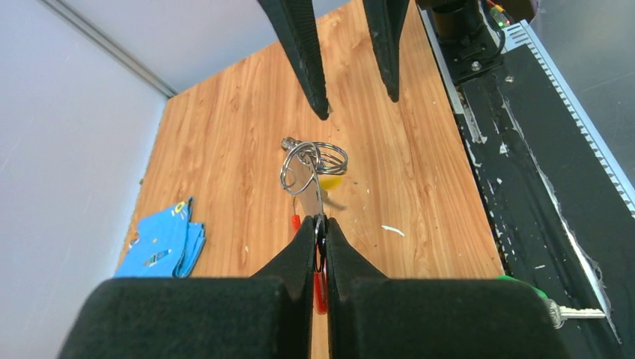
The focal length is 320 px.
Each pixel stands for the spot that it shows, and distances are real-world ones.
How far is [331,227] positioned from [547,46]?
46.5 cm

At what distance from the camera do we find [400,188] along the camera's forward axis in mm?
439

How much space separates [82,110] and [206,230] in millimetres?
447

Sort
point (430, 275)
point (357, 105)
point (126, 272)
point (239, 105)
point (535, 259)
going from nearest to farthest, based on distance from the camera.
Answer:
point (535, 259) → point (430, 275) → point (357, 105) → point (126, 272) → point (239, 105)

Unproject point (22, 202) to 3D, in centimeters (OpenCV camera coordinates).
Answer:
(-55.4, 3.6, 58.9)

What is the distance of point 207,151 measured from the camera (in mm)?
709

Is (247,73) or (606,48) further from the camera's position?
(247,73)

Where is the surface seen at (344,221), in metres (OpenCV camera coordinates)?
(0.030, 0.055, 0.458)

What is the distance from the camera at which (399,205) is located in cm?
42.8

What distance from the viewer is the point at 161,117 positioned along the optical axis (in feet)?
3.072

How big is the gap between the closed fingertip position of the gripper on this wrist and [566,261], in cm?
29.5

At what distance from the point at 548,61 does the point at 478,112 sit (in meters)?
0.107

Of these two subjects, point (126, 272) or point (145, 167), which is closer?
point (126, 272)

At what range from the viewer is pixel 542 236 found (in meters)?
0.333

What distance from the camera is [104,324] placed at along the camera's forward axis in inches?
1.25

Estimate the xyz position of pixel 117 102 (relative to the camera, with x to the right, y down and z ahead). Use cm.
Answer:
(-52.6, -20.5, 81.8)

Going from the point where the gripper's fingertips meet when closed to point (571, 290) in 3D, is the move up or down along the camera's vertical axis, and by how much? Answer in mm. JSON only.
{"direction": "down", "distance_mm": 83}

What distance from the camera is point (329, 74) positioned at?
62.6cm

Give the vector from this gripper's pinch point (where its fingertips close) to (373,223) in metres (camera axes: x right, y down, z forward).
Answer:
(0.068, 0.036, 0.286)

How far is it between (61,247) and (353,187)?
0.585 m

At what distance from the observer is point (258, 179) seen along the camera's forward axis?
23.08 inches

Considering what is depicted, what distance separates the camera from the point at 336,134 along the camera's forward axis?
543mm

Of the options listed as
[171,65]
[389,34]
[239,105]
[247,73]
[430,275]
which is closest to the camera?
[389,34]

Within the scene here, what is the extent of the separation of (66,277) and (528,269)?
0.766 meters

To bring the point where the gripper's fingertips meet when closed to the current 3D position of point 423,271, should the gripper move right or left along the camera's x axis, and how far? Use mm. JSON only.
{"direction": "right", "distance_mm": 117}

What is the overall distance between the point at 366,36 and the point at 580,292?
53.1cm

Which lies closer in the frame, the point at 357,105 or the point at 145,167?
the point at 357,105
